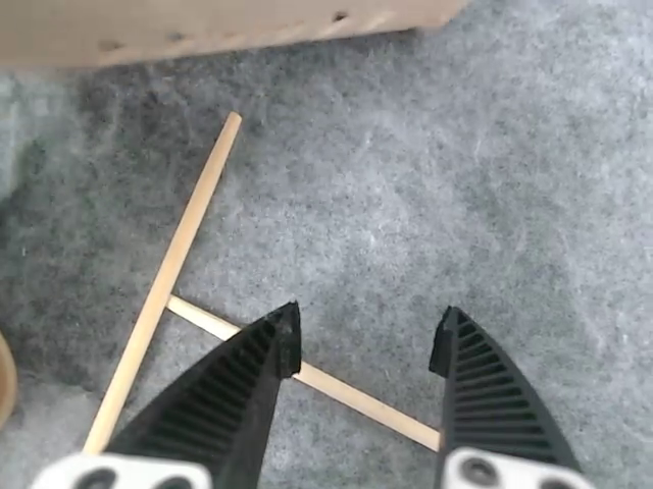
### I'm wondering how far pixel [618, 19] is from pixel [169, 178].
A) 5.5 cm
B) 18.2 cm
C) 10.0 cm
B) 18.2 cm

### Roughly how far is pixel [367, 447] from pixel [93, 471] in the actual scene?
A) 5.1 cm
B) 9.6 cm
B) 9.6 cm

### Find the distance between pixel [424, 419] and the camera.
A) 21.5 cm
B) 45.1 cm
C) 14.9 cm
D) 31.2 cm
C) 14.9 cm

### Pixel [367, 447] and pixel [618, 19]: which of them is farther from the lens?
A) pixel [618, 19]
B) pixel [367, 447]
A) pixel [618, 19]

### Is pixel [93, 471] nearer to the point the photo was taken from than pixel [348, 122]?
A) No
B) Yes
B) Yes

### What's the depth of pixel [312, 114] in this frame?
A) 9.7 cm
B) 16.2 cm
B) 16.2 cm

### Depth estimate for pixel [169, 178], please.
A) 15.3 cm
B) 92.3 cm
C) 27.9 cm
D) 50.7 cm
A) 15.3 cm

